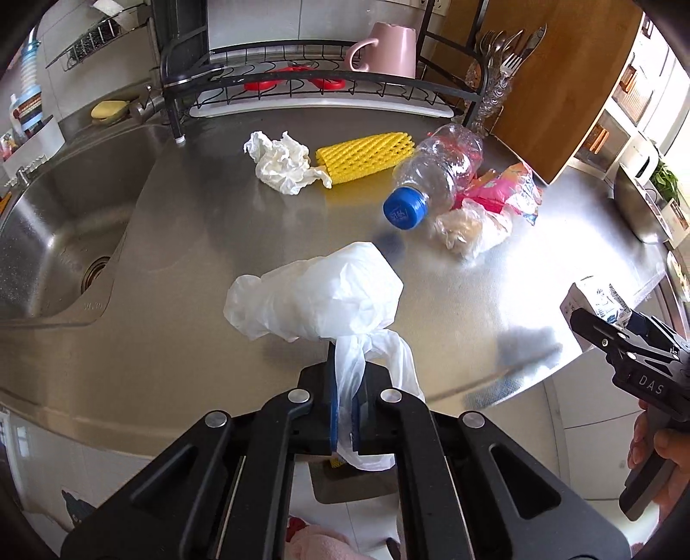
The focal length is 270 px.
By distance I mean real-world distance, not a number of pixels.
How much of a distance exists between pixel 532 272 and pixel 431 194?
0.14m

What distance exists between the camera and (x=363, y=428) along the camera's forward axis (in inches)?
2.75

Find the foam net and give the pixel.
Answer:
[366, 157]

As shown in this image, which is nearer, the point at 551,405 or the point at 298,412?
the point at 298,412

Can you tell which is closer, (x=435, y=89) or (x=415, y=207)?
(x=415, y=207)

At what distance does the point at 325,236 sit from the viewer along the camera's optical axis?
20.5 centimetres

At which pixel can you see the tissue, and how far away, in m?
[283, 162], 0.204 m

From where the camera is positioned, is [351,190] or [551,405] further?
[551,405]

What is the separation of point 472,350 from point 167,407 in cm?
21.1

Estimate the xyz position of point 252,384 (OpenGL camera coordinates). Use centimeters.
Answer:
(-5.6, -6.4, -14.3)

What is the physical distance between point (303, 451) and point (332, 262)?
0.07 metres

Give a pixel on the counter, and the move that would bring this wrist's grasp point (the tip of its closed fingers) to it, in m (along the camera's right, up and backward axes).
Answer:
(173, 276), offset (-0.130, 0.036, -0.041)

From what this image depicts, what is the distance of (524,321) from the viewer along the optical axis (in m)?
0.19

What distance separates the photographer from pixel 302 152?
0.731 feet

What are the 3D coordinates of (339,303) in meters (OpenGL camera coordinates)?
(-0.002, -0.010, -0.101)

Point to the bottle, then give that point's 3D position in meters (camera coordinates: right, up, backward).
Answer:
[435, 177], at (0.071, 0.079, -0.192)

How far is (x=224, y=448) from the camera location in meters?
0.06

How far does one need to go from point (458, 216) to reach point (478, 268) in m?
0.05

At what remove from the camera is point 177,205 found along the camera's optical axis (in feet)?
0.68

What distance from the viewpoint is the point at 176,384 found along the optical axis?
0.440 feet

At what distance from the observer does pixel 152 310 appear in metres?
0.15
